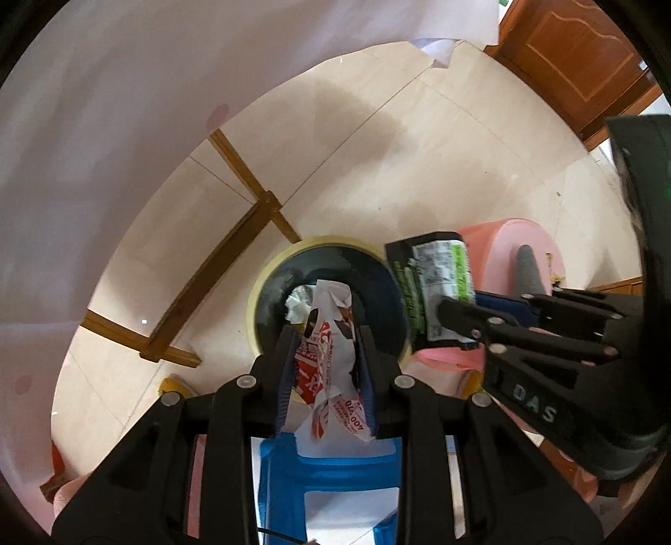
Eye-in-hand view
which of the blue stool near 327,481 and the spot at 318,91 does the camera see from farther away The spot at 318,91.
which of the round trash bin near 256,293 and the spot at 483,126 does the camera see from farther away The spot at 483,126.
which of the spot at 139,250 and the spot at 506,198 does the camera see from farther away The spot at 506,198.
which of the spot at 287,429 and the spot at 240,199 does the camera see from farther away The spot at 240,199.
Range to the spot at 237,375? ~56.5cm.
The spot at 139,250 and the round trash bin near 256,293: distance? ~54.4cm.
